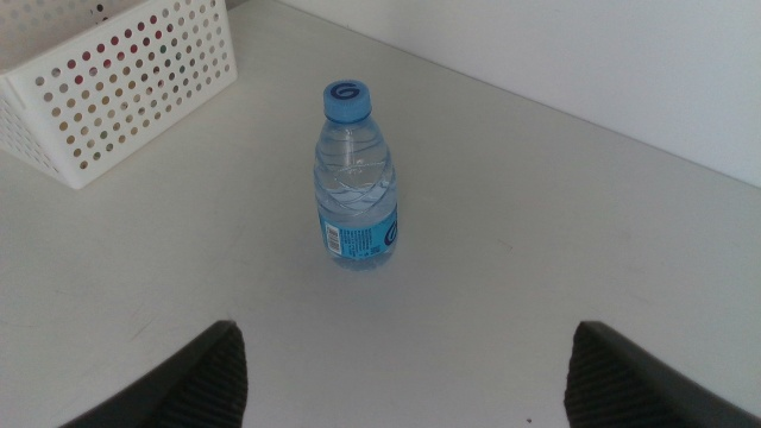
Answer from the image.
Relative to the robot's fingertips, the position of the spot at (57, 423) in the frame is lower.
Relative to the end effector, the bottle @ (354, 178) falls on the left.
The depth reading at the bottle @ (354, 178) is 14.9 inches.
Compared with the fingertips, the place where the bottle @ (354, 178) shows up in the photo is higher.
